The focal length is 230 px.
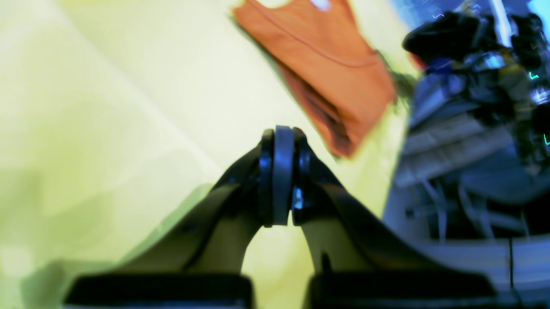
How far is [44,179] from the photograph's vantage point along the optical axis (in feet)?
0.421

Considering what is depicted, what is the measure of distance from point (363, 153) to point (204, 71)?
0.711 feet

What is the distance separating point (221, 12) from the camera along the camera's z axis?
0.757 ft

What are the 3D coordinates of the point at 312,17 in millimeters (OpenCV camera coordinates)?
(43, -186, 308)

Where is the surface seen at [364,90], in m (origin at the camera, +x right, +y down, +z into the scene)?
(0.117, -0.092, 0.322)

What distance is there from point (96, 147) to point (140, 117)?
0.110 feet

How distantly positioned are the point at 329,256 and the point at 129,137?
0.494 feet

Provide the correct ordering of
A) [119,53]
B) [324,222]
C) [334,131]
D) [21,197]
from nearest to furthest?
[324,222] → [21,197] → [119,53] → [334,131]

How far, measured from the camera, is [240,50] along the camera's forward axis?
0.778 ft

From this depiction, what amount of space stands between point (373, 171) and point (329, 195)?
0.259 m

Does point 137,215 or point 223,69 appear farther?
point 223,69

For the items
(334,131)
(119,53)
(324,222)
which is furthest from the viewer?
(334,131)

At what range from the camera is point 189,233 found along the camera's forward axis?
61mm

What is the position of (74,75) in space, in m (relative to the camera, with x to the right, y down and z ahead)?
(-0.132, -0.053, 0.148)

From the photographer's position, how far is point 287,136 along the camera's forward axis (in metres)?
0.100

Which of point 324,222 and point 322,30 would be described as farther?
point 322,30

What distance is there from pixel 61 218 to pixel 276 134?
13.1cm

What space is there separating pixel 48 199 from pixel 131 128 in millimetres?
60

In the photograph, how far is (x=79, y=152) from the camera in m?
0.140

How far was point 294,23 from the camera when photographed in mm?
281

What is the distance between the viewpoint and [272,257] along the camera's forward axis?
198 millimetres

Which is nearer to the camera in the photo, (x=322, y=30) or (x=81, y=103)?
(x=81, y=103)

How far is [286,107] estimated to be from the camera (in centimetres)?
25.2
